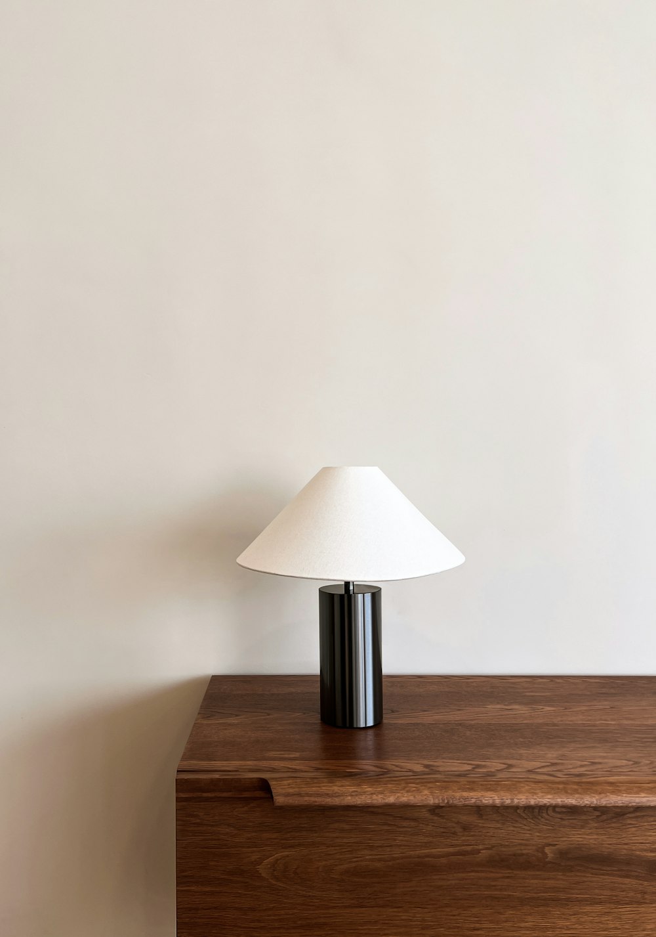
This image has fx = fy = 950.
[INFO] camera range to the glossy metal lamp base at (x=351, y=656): 5.4 ft
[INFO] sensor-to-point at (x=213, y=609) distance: 6.4 ft
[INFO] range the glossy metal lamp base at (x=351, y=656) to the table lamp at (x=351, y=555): 0.7 ft
